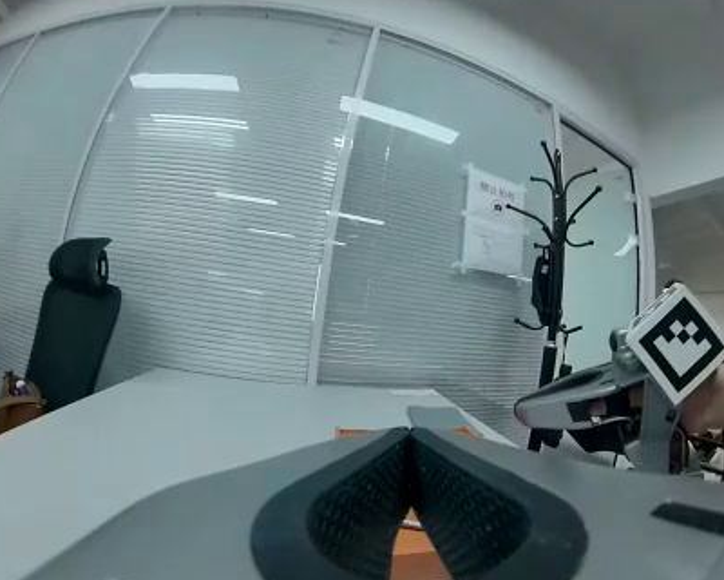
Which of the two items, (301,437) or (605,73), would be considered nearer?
(301,437)

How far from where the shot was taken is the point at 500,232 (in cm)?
110.9

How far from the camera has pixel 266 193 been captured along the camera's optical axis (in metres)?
0.972

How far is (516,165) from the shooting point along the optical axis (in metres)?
1.157

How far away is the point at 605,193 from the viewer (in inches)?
53.31

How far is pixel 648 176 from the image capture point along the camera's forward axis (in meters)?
1.330

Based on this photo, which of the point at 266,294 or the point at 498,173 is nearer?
the point at 266,294

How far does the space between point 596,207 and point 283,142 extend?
1.825 metres

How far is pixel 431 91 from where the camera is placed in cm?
110.8

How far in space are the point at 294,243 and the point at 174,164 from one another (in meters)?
0.574

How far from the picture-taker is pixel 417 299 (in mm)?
1042

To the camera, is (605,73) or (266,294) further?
(605,73)

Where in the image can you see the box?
(417,553)

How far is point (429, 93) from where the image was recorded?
110.5 centimetres

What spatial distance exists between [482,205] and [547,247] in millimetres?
347

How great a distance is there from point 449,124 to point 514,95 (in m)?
0.558

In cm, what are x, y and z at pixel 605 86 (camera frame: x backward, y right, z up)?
(-136.4, 187.6, 170.4)

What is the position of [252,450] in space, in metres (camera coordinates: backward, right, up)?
(-0.466, -0.214, -0.297)
